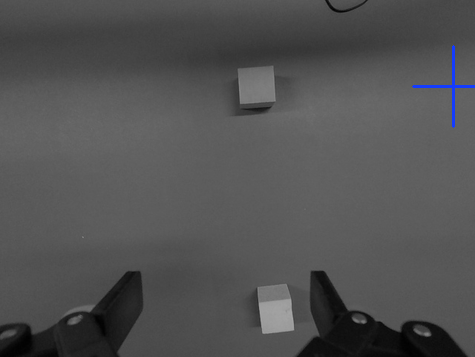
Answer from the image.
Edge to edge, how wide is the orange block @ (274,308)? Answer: 63mm
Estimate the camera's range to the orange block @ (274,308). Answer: 527mm
